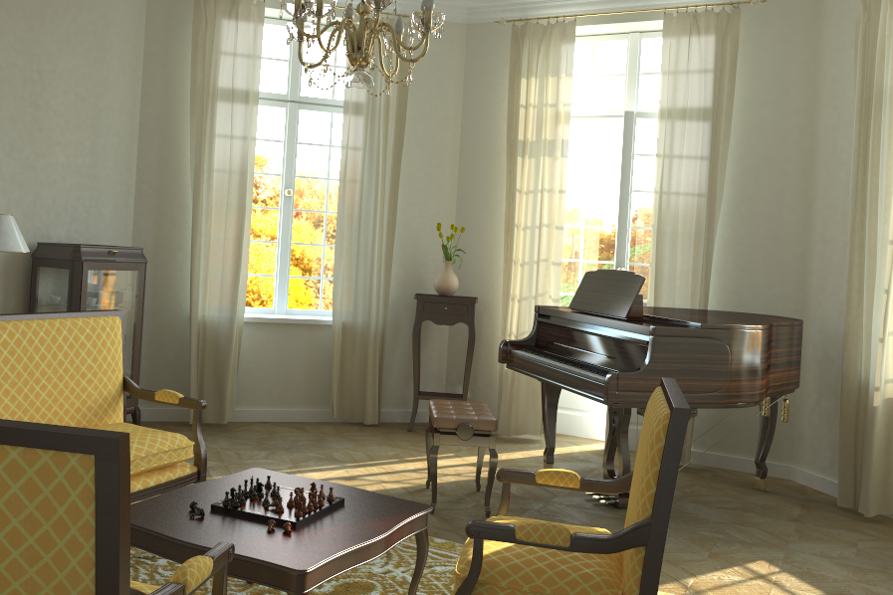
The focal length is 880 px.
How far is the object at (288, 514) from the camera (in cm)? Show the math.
Edges: (210, 509), (343, 506)
True size ≈ 49.5 cm
Size in the image = sqrt((343 - 210)^2 + (509 - 506)^2) = 133 px
Distance from the camera = focal length * true size / size in the image = 880 * 49.5 / 133 = 327.5 cm
